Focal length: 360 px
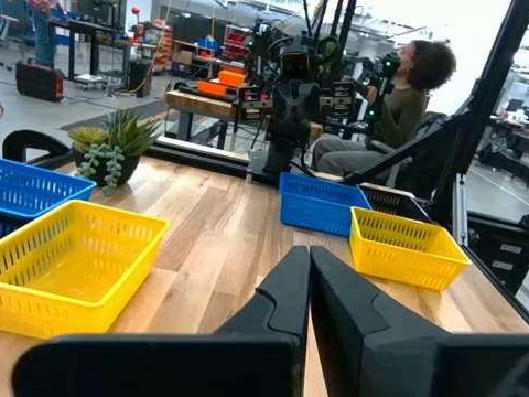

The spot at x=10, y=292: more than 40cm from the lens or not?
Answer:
No
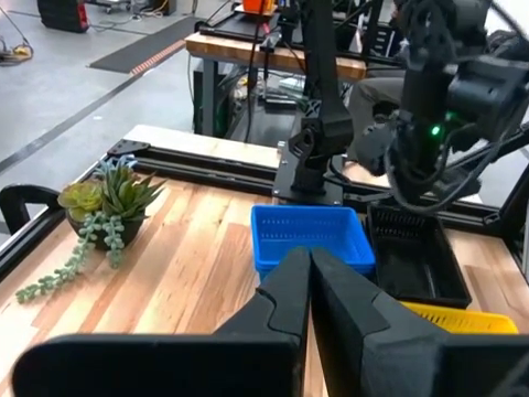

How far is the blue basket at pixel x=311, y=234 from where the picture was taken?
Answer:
52.4cm
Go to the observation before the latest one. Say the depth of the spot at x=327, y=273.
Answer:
8.3cm
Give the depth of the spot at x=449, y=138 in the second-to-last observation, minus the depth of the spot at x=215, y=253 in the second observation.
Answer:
18.1cm
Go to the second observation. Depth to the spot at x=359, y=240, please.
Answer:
47.7cm
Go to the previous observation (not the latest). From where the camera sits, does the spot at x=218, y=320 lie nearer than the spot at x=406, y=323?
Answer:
No
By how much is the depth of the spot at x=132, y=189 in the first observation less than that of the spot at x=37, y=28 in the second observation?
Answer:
349.8cm
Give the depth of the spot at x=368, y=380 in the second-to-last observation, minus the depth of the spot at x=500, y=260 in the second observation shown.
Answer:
-51.2cm
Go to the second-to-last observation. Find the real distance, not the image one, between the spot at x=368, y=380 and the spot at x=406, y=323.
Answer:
1.1cm
